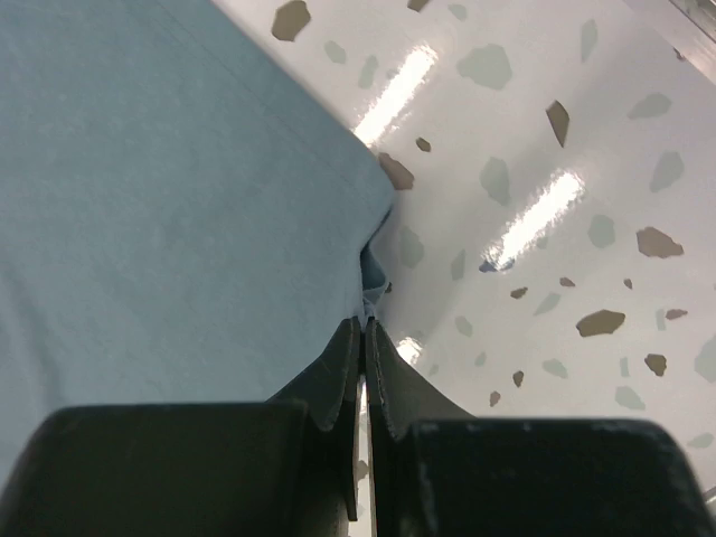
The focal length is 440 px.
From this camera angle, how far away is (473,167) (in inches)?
7.67

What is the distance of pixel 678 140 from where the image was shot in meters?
0.18

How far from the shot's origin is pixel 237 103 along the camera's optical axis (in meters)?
0.20

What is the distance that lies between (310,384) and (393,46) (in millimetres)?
156

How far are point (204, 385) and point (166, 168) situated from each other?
12.2cm

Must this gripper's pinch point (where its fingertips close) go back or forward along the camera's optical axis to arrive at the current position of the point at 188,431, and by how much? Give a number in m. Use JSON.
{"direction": "back", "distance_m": 0.117}

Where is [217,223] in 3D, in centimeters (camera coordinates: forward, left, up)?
(22.3, 7.6, 2.6)

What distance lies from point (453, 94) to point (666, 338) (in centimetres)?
14.7

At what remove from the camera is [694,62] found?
0.17 meters

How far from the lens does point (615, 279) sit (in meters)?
0.20

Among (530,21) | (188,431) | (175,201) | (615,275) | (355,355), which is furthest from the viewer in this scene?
(175,201)

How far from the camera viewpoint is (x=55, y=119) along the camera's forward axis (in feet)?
0.73

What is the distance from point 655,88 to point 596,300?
0.09m

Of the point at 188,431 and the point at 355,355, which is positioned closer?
the point at 188,431

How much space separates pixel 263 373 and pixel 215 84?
0.15 m

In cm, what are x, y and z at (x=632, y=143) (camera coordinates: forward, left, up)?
(18.1, -11.1, 5.5)

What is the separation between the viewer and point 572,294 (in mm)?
203

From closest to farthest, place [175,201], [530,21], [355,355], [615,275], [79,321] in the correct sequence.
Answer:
[355,355]
[530,21]
[615,275]
[175,201]
[79,321]

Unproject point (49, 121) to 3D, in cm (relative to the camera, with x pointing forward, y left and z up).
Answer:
(22.4, 16.3, 7.9)

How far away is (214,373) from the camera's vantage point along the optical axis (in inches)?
9.83

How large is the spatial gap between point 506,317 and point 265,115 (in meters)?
0.15

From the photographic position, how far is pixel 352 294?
217 millimetres

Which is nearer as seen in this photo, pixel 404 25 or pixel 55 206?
pixel 404 25

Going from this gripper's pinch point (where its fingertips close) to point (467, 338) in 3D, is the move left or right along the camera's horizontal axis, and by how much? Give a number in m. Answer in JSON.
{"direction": "right", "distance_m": 0.051}

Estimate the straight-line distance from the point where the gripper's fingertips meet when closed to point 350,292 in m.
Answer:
0.07

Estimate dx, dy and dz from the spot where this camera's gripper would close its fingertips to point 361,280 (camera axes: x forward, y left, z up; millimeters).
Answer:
(68, 1, 16)
